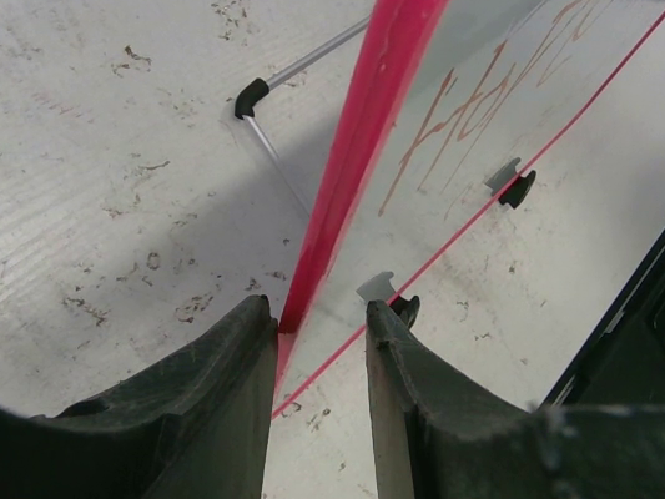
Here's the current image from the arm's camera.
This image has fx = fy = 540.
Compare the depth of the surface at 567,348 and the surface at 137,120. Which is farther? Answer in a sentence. Of the surface at 567,348 and the surface at 137,120, the camera is farther from the surface at 567,348.
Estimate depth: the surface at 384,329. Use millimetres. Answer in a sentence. The depth of the surface at 384,329 is 115mm.
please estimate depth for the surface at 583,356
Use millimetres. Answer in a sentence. The estimated depth of the surface at 583,356 from the camera is 445mm.
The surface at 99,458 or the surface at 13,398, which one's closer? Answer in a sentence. Of the surface at 13,398 and the surface at 99,458, the shallower in depth is the surface at 99,458.
